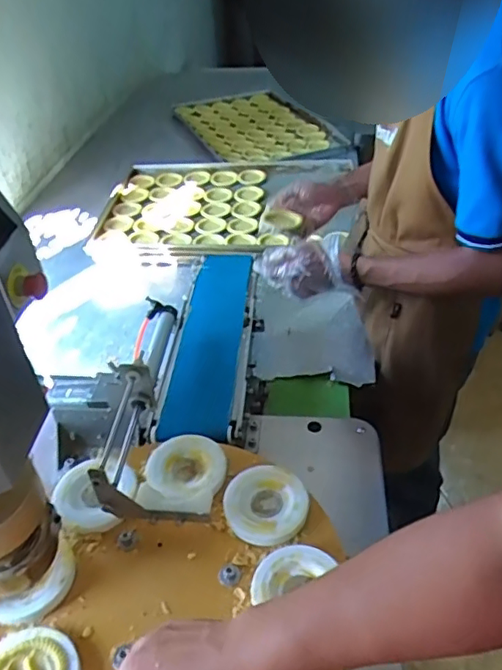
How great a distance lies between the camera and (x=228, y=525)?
0.661 m

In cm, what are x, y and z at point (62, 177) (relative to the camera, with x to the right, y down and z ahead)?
(-54.8, -45.8, 165.0)

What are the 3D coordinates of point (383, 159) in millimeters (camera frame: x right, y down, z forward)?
(188, -249, 794)

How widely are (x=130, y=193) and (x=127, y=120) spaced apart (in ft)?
1.507

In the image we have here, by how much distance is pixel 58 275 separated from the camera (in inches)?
48.38

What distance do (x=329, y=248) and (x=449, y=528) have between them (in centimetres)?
55.4

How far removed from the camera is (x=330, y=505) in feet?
2.584

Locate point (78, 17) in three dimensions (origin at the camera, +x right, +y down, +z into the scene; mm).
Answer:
(-455, -835, 1486)

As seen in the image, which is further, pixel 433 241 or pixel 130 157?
pixel 130 157

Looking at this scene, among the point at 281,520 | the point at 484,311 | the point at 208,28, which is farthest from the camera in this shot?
the point at 208,28

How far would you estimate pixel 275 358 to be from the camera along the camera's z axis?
961 mm

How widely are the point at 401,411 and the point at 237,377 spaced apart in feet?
1.172

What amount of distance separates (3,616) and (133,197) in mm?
1004

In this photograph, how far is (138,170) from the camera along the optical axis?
1.436m

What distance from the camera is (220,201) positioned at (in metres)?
1.328

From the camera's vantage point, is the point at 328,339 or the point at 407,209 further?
the point at 328,339

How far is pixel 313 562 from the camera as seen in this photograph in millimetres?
614

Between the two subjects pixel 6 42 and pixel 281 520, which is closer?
pixel 281 520

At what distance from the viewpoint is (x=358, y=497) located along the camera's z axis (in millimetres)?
787

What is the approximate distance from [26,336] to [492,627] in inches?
35.40

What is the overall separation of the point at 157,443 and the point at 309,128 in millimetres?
1207

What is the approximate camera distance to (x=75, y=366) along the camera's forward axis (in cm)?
102.8

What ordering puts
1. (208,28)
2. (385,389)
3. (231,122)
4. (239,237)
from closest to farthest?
1. (385,389)
2. (239,237)
3. (231,122)
4. (208,28)
